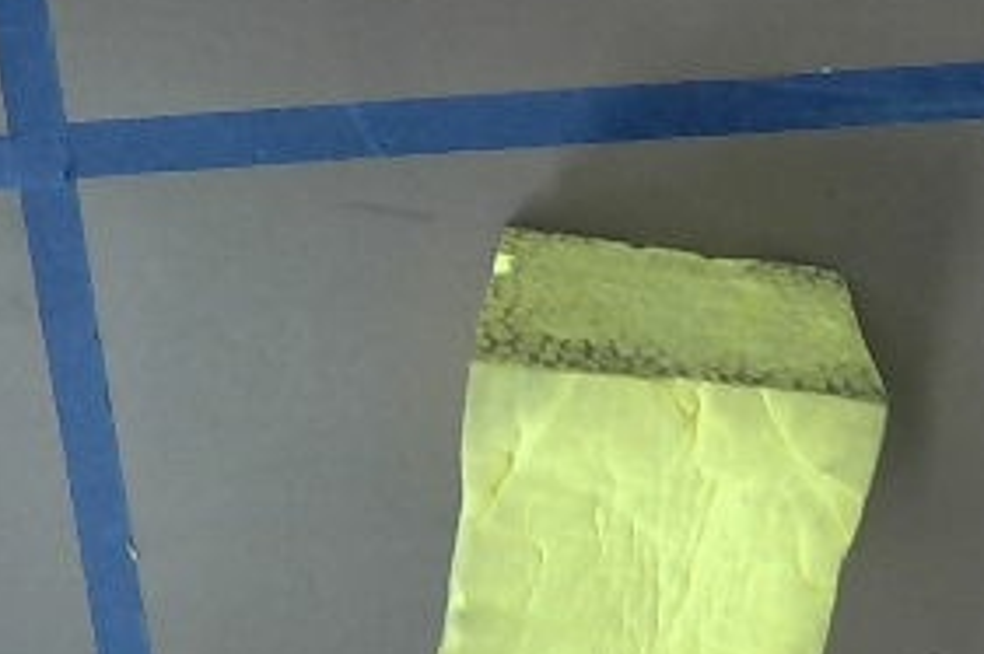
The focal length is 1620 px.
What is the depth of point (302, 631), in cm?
30.4
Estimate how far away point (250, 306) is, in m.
0.29
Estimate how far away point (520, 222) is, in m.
0.28
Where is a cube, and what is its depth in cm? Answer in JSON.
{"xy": [660, 505], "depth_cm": 23.1}
